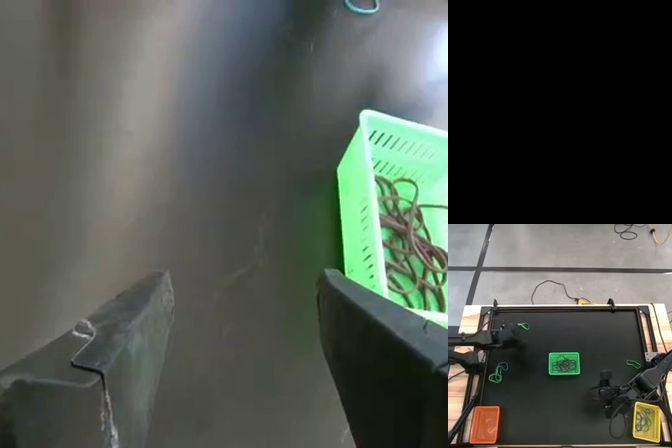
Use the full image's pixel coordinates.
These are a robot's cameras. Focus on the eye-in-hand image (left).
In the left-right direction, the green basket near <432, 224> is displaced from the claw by 17 centimetres right.
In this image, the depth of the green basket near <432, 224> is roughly 32 centimetres.
